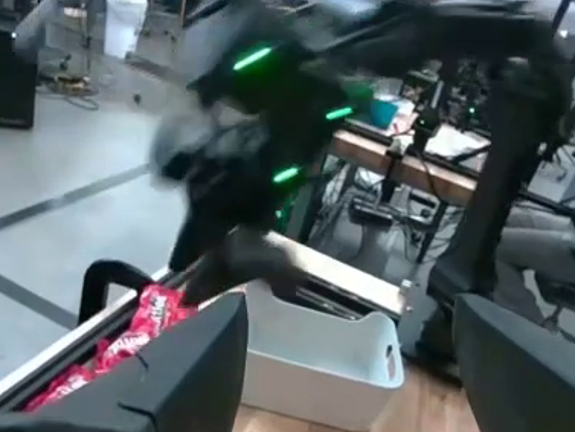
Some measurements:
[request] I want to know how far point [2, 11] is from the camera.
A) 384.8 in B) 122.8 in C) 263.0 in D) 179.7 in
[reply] B) 122.8 in
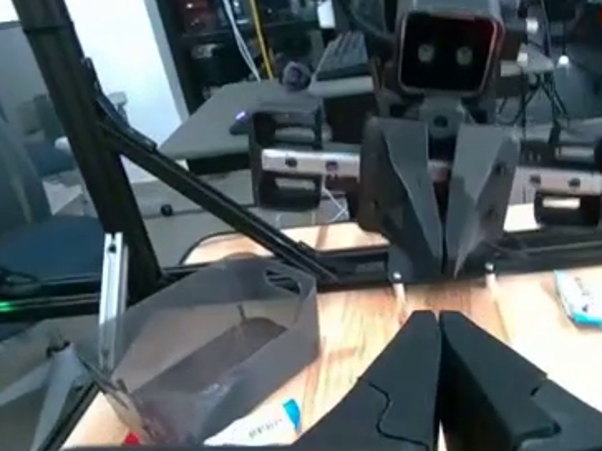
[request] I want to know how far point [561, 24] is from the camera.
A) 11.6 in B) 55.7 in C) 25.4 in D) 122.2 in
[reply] D) 122.2 in
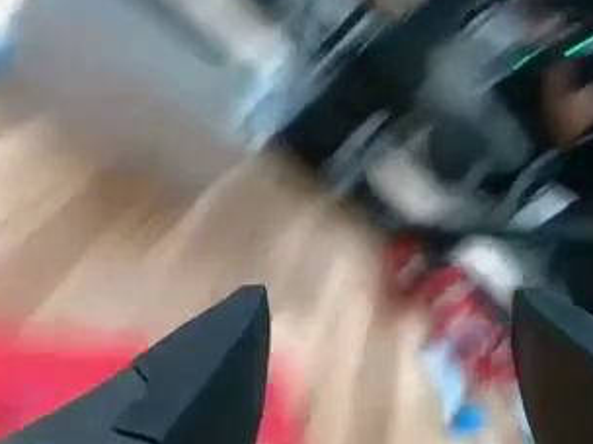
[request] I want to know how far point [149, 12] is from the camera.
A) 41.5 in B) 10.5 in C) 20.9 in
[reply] C) 20.9 in
